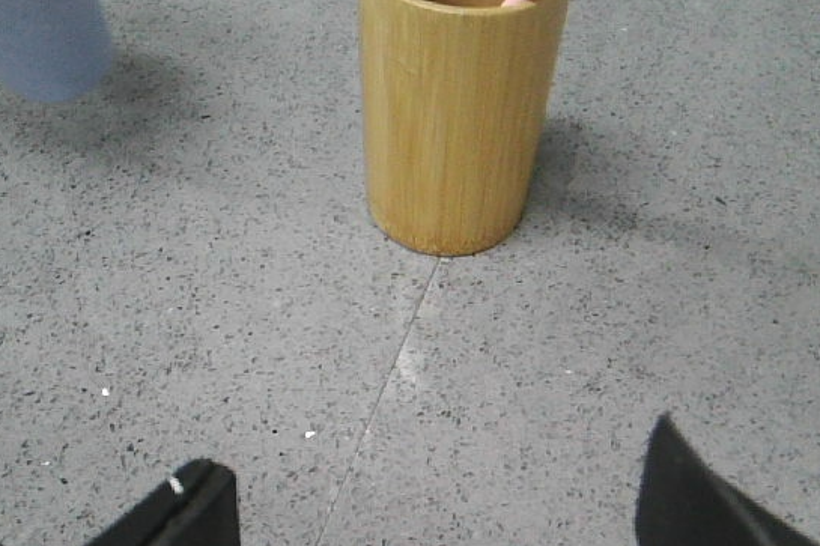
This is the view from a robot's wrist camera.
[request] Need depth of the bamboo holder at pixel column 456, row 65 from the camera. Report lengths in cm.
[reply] 26.8 centimetres, roughly.
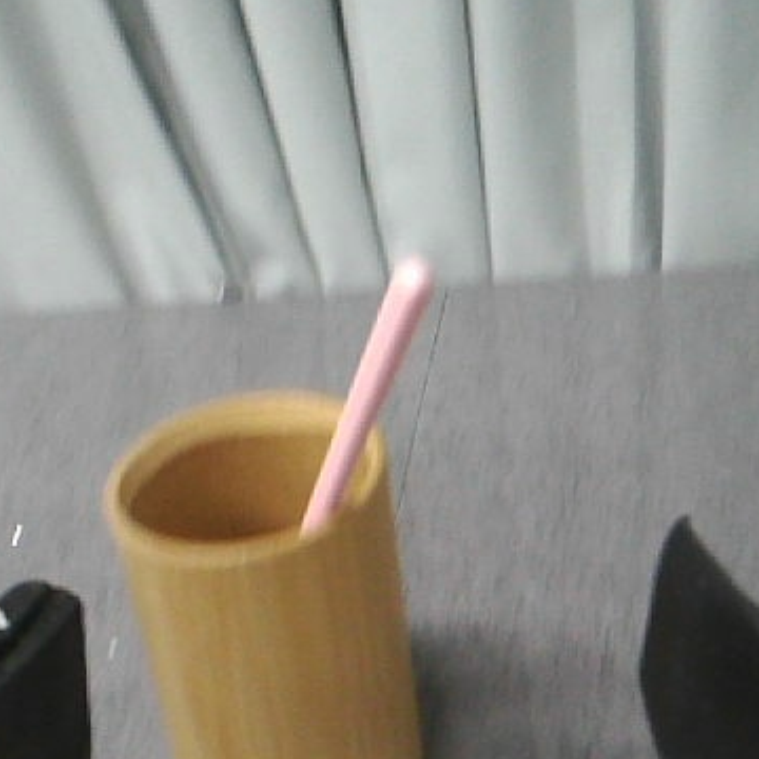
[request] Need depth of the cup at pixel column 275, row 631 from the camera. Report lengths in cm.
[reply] 27.7 centimetres, roughly.
